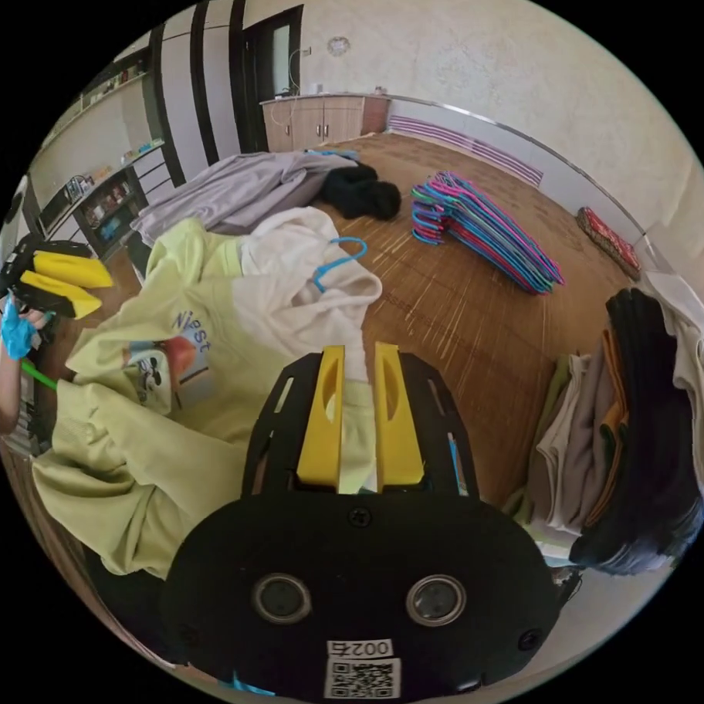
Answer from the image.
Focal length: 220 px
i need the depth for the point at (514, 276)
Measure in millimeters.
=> Approx. 468 millimeters
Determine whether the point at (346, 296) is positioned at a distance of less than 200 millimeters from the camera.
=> No
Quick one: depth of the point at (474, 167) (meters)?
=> Approx. 1.134 meters
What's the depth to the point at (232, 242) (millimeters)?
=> Approx. 367 millimeters
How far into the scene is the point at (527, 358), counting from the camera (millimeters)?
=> Approx. 375 millimeters
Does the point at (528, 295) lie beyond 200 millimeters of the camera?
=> Yes
